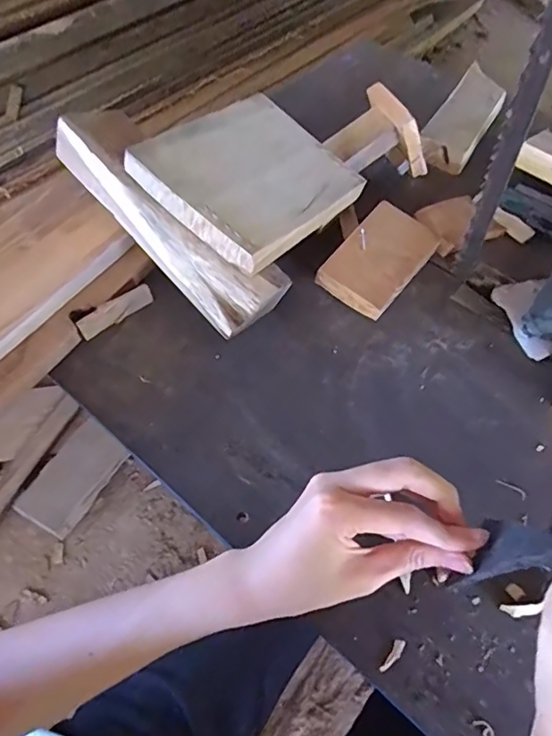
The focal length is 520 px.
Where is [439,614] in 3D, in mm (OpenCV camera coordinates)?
(104, 157, 333)

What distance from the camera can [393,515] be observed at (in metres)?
0.284

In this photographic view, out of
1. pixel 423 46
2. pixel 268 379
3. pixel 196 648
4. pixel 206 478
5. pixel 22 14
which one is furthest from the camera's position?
pixel 423 46

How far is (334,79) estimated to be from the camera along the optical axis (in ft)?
2.338

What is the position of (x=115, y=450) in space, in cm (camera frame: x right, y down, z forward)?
(-34.3, 17.7, 112.2)

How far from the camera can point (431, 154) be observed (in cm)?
57.8

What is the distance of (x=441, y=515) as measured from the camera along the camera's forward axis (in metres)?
0.298

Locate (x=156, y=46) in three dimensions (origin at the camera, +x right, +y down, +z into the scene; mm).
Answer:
(-315, -851, 1387)

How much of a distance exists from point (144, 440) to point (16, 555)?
0.841 m

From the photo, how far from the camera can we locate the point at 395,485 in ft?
0.948

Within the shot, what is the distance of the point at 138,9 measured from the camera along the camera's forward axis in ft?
4.358

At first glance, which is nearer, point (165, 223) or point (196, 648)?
point (165, 223)

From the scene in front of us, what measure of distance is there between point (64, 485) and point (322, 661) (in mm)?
616

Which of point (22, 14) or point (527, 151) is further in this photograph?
point (22, 14)

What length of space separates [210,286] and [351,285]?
123 millimetres

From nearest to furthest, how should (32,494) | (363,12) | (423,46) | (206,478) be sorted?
(206,478), (32,494), (363,12), (423,46)

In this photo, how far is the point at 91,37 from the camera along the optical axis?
126.2cm

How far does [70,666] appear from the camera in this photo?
326 mm

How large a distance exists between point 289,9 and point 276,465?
63.50 inches

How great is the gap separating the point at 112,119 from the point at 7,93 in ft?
3.100

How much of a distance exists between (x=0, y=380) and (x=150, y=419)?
0.120 m

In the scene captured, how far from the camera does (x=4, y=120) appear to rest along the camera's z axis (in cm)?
121.6

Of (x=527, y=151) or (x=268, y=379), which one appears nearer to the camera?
(x=268, y=379)
